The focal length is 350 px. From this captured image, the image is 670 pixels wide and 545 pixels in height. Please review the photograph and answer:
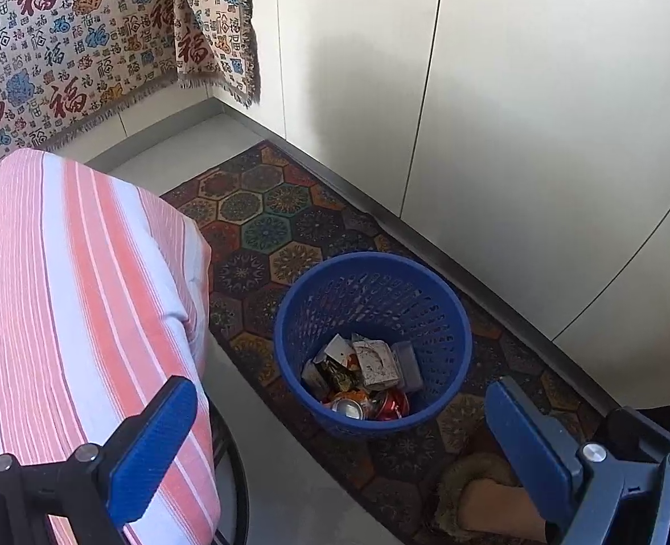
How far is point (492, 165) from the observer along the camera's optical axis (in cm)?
48.4

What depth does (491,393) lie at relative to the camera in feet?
0.33

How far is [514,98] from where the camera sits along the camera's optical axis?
38.8 cm

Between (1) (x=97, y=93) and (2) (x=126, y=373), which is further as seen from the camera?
(1) (x=97, y=93)

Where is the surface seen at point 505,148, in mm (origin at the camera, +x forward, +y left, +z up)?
(448, -251, 183)

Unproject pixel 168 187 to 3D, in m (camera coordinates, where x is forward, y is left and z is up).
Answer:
(0.946, 0.503, 0.257)

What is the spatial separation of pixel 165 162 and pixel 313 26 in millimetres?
693

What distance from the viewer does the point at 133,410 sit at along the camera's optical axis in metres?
0.16

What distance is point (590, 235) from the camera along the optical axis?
407mm

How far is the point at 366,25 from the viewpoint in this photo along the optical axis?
0.49 meters

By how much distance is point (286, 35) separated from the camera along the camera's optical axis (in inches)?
25.23

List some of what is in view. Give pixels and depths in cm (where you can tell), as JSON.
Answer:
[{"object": "trash", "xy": [368, 375], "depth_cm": 57.6}, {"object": "blue basket", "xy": [288, 329]}, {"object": "striped cloth", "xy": [33, 312]}]

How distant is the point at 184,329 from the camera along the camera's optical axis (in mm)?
211

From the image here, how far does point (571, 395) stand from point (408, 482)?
408 millimetres

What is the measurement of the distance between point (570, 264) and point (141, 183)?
113.8 cm

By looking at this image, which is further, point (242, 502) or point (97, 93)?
point (97, 93)

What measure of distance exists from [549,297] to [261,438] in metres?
0.57

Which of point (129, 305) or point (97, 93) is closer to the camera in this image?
point (129, 305)
